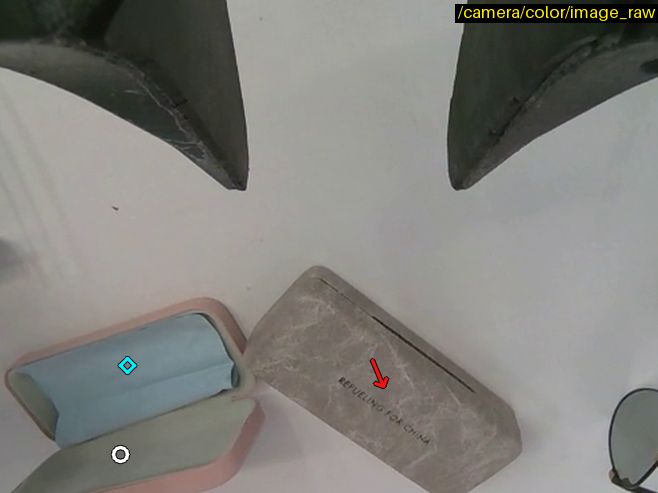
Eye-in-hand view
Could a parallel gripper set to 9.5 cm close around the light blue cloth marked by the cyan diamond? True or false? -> True.
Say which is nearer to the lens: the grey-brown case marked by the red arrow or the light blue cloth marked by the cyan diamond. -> The grey-brown case is closer to the camera.
